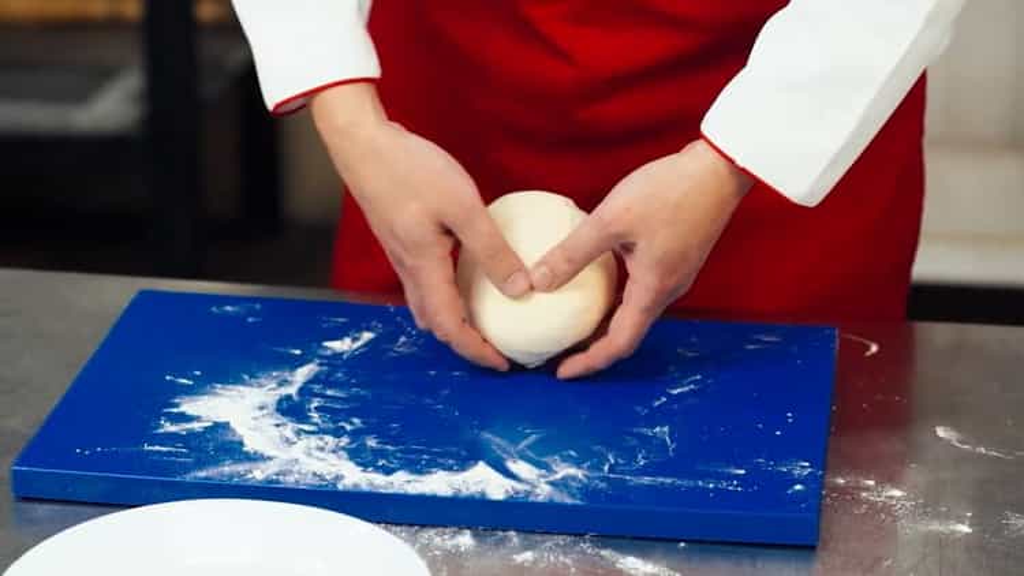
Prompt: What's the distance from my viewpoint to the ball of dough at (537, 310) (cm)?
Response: That's 181.6 cm.

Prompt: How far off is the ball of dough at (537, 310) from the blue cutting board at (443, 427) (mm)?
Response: Close to 137 mm.

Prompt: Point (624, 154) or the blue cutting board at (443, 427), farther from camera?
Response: Point (624, 154), by depth.

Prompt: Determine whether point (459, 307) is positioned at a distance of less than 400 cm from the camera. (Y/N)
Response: Y

